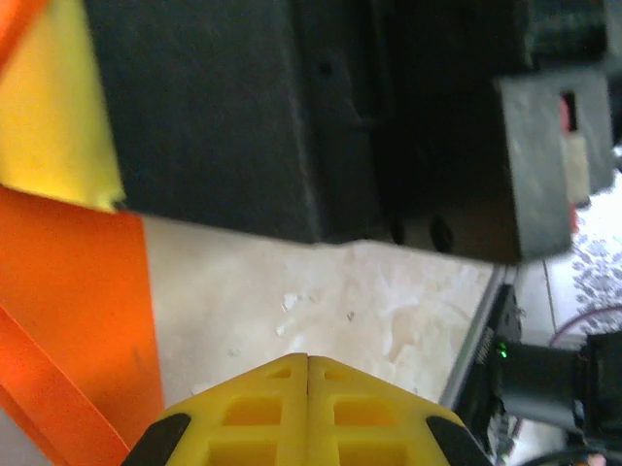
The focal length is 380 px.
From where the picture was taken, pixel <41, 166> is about 2.7 inches away.
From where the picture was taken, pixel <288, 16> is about 2.4 inches away.
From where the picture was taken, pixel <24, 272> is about 3.4 inches away.
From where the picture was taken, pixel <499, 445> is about 12.5 inches away.
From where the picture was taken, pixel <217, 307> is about 4.9 inches away.
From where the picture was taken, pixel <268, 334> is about 5.6 inches away.
